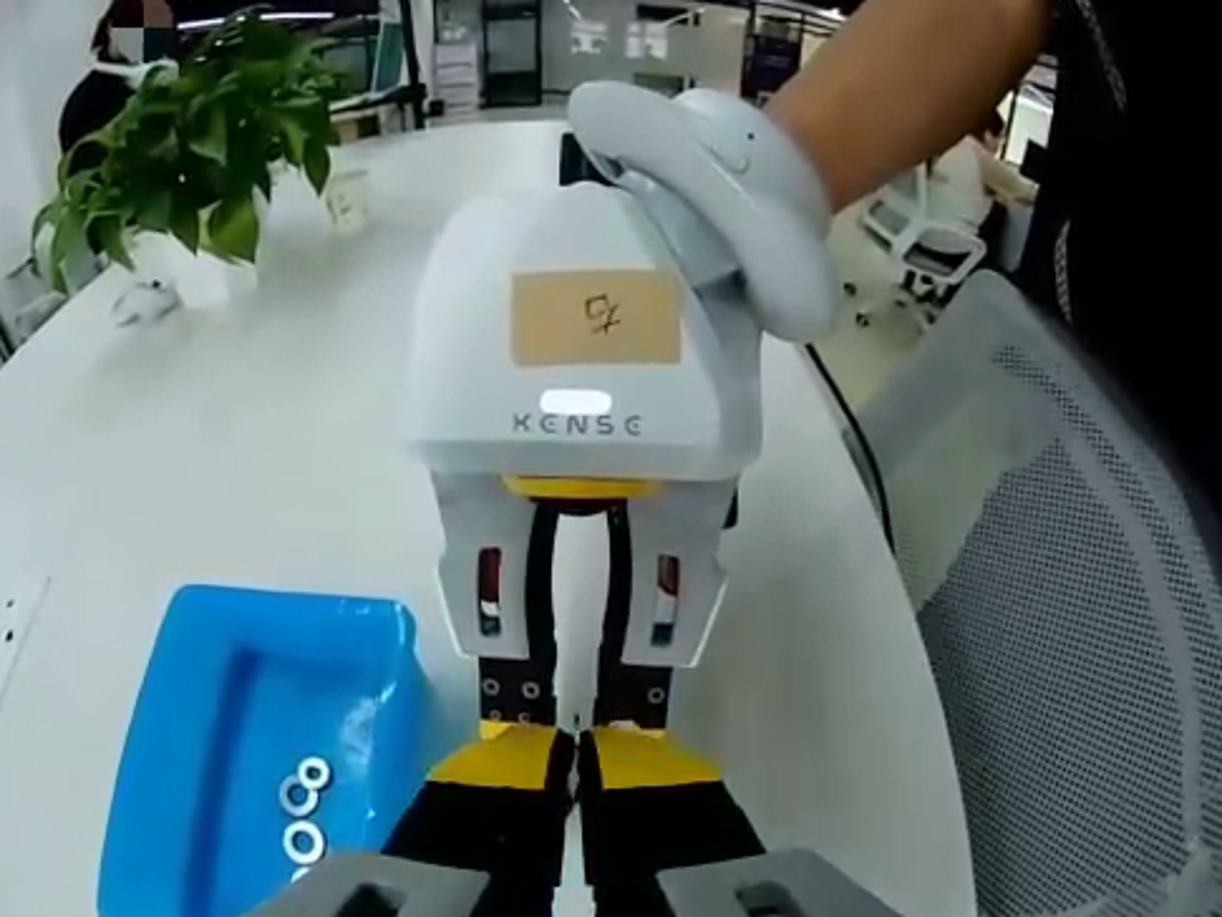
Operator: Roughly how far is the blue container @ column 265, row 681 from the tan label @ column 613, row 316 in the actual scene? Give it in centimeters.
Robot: Best guess: 23.9 cm.
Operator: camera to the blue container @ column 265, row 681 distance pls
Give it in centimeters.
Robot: The blue container @ column 265, row 681 sits about 21.6 cm away.
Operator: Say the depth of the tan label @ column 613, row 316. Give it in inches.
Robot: It's roughly 3.0 in from the lens.
